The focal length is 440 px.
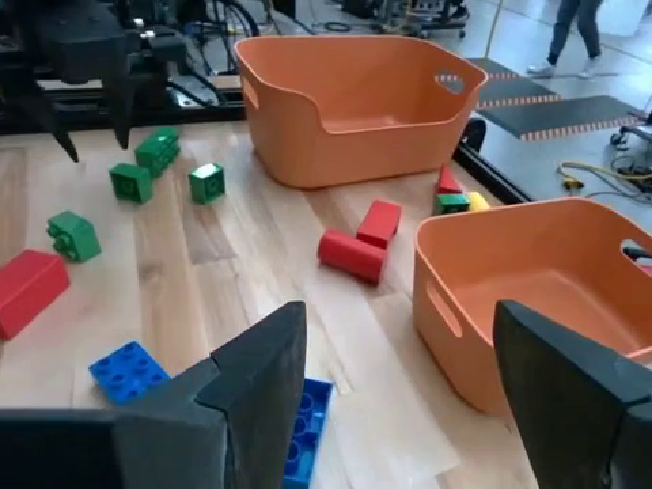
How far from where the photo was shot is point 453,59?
56.5 cm

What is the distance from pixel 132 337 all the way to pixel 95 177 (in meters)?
0.242

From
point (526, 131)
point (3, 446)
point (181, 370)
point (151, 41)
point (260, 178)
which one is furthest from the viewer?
point (526, 131)

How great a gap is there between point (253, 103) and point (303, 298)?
232 millimetres

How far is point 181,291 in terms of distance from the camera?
0.370 meters

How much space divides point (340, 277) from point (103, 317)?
19.1 centimetres

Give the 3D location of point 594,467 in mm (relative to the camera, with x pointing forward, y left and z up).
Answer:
(64, -41, -34)

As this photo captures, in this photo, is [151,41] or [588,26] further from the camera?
[588,26]

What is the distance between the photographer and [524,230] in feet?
1.238

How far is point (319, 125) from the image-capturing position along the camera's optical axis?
0.439m

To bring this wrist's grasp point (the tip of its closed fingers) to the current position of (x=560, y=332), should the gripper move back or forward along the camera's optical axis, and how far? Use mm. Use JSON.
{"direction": "back", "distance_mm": 26}

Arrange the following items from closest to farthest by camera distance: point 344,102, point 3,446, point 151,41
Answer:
point 3,446 → point 151,41 → point 344,102

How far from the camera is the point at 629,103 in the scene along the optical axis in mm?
3577

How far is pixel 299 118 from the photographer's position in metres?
0.434

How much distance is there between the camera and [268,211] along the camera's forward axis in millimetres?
470

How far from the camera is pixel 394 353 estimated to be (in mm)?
335

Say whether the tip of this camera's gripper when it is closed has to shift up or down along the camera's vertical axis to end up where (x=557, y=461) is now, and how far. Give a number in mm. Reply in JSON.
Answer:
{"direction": "down", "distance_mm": 19}

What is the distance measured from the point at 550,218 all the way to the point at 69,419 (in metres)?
0.412

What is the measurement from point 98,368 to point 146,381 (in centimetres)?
3.1

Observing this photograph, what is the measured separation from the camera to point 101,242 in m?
0.411

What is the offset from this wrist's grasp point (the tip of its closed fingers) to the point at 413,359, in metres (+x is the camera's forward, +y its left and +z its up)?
(0.224, -0.049, -0.068)

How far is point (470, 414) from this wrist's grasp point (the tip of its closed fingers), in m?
0.229

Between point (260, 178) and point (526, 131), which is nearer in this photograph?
point (260, 178)

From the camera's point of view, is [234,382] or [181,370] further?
[181,370]

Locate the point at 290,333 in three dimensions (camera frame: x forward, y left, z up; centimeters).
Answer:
(8.7, 0.7, -1.7)

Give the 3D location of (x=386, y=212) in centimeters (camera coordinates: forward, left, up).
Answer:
(43.1, -6.0, 3.1)

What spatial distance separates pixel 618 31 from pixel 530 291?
212.80 inches
